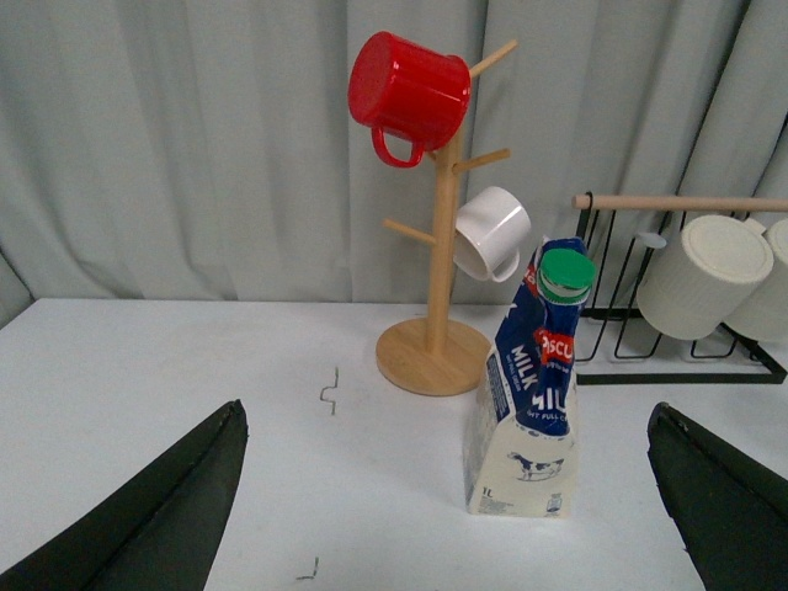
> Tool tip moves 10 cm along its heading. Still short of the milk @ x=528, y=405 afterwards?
Yes.
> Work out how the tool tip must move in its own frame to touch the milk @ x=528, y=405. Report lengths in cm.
7.2 right, 13.0 down and 14.5 forward
